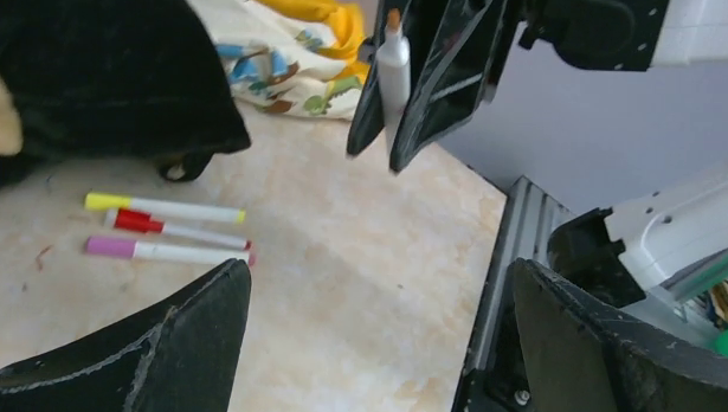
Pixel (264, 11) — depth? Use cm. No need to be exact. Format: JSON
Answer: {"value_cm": 55}
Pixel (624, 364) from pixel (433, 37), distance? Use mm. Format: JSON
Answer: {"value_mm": 184}
